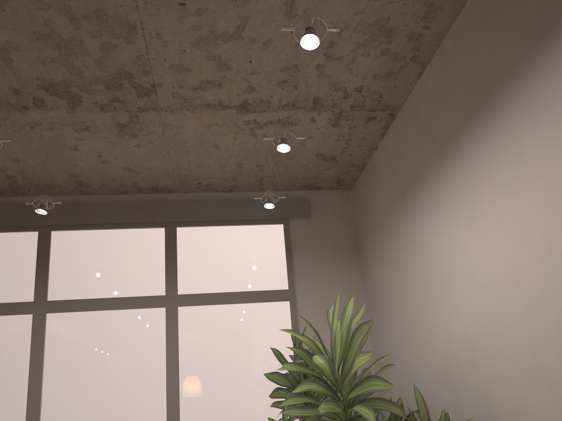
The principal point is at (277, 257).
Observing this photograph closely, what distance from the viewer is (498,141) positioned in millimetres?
2139

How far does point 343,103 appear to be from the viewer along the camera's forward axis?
3.10 meters

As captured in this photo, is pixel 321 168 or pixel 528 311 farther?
pixel 321 168

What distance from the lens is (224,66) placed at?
8.76 ft

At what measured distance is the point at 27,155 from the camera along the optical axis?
343 cm

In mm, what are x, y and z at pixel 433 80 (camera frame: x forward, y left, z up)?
(2732, -880, 998)

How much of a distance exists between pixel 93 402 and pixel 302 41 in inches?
120

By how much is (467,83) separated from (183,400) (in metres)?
2.91

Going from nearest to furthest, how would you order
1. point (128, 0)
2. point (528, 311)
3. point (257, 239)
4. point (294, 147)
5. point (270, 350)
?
1. point (528, 311)
2. point (128, 0)
3. point (294, 147)
4. point (270, 350)
5. point (257, 239)

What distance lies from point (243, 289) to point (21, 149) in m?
1.94

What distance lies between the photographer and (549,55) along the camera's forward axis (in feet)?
5.89

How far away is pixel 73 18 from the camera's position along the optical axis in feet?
7.45

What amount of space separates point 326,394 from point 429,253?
3.57 ft

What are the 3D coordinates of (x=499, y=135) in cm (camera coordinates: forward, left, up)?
(213, -97, 54)

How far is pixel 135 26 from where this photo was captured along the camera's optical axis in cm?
235

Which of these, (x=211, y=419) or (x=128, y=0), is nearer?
(x=128, y=0)

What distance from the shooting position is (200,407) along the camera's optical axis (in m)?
3.75

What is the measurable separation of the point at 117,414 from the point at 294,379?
4.66 feet

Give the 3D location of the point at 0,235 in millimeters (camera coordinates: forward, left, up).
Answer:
(3947, 2259, 175)

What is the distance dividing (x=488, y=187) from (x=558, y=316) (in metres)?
0.69

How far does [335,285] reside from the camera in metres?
4.15

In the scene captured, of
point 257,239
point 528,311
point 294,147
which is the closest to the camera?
point 528,311
